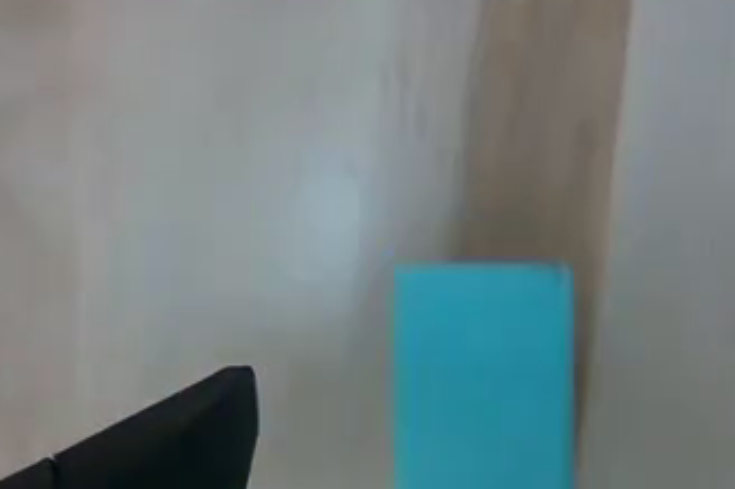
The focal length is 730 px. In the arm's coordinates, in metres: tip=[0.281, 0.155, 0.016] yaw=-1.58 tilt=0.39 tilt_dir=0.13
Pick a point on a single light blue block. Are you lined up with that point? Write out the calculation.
Single light blue block: pixel (482, 449)
Where the gripper would land: (502, 392)
Error right in the picture ≈ -0.003 m
Error up in the picture ≈ -0.009 m
Picture right, in the arm's axes = (cos(yaw), sin(yaw)) = (cos(-1.58), sin(-1.58)) = (-0.009, -1.000)
Picture up, in the arm's axes = (-sin(yaw), cos(yaw)) = (1.000, -0.009)
Move = error right * picture right + error up * picture up = -0.003 * (-0.009, -1.000) + (-0.009) * (1.000, -0.009) = (-0.009, 0.003) m
Target = tip + move = (0.281, 0.155) + (-0.009, 0.003) = (0.272, 0.158) m
Length of the move = sqrt((-0.009)^2 + 0.003^2) = 0.009 m
Lined up (within 0.02 m)? 0.009 < 0.02, so yes
